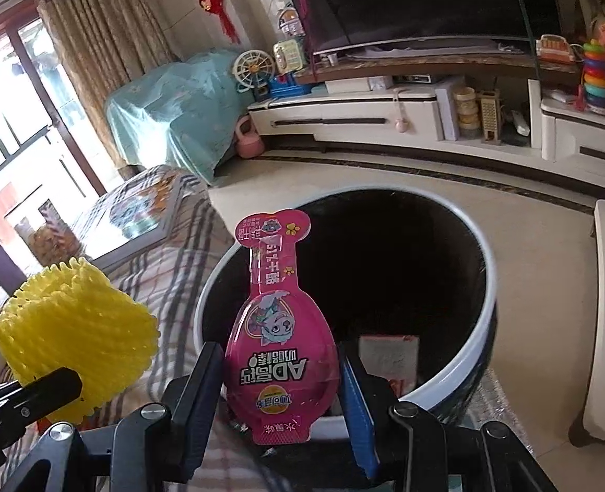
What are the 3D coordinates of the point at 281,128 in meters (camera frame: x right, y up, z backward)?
(-0.109, 0.665, -1.729)

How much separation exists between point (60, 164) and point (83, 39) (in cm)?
189.5

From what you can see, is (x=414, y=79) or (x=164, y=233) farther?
(x=414, y=79)

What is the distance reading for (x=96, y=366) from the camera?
0.424 ft

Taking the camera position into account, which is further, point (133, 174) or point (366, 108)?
point (133, 174)

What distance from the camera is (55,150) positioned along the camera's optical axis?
2.89 m

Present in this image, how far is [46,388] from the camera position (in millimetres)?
108

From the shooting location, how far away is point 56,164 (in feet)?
9.64

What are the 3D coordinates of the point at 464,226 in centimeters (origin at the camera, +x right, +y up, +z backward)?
(10.8, 1.4, -19.5)

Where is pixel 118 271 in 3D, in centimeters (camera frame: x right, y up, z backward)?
(-22.8, -2.9, -35.2)

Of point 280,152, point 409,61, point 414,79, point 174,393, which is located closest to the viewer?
point 174,393

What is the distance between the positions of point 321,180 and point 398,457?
1433 millimetres

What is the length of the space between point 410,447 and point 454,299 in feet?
0.62

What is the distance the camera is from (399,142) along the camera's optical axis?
4.223 feet

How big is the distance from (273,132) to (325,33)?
2.221ft

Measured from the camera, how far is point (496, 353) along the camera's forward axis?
1.884ft

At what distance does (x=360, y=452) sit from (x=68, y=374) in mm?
142

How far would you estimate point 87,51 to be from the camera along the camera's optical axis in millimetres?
1739

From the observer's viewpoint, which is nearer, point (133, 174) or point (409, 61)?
point (409, 61)

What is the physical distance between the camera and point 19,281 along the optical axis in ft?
1.53

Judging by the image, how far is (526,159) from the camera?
0.92 m

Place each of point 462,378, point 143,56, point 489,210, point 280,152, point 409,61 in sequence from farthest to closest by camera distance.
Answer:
point 143,56 > point 280,152 > point 409,61 > point 489,210 > point 462,378

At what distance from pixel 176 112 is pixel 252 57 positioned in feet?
1.81
